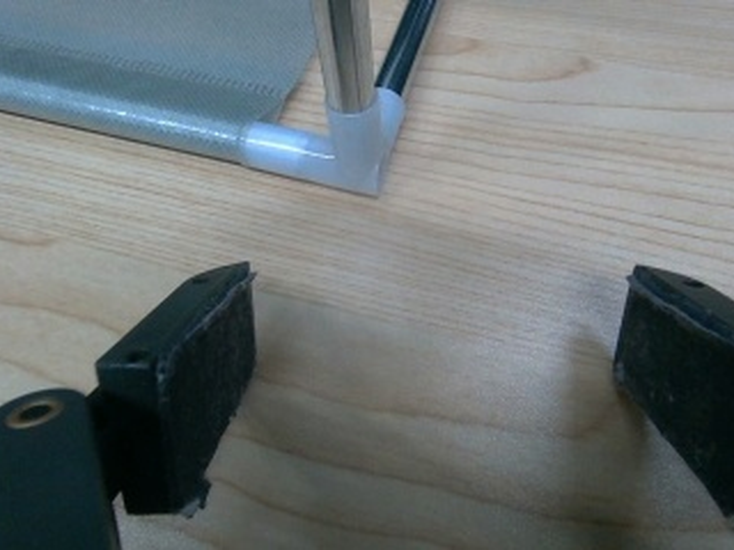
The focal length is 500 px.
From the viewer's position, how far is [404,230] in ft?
0.385

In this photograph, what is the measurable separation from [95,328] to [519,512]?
9.3 cm

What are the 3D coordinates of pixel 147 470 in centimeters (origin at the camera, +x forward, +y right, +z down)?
(6.3, -2.7, 2.5)

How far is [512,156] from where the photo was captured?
126 millimetres

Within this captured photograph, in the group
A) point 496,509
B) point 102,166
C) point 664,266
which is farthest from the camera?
point 102,166

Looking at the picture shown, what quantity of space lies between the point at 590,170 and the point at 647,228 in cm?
2.0

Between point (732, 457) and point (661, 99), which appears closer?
point (732, 457)

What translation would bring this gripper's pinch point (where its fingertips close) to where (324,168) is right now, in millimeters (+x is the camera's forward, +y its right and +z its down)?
(6, -23, -31)

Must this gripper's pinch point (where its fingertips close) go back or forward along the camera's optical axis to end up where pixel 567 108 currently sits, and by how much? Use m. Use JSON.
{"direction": "forward", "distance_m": 0.022}

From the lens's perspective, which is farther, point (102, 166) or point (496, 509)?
point (102, 166)

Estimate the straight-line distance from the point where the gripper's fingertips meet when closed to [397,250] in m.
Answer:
0.014

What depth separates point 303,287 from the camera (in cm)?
11.1

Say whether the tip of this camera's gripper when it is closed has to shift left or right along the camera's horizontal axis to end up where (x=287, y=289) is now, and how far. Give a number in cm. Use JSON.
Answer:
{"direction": "left", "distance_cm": 3.1}

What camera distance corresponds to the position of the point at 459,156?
0.127 meters

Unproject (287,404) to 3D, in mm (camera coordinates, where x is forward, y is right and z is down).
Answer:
(99, -16, 26)

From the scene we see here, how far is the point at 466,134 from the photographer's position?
13.1 centimetres

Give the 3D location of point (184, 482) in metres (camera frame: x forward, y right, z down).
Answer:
(0.065, -0.023, 0.027)

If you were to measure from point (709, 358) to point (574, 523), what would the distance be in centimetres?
4.0

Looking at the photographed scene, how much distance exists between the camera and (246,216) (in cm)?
12.1

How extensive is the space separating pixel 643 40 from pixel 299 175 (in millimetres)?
113

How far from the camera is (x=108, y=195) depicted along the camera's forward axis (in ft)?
0.413

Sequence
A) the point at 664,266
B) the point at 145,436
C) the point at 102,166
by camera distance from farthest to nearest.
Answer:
the point at 102,166 > the point at 664,266 > the point at 145,436

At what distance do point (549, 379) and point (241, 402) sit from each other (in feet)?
0.202

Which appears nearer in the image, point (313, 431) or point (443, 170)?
point (313, 431)

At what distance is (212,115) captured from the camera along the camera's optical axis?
0.127 metres

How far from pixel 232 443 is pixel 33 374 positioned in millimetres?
45

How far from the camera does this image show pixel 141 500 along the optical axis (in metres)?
0.063
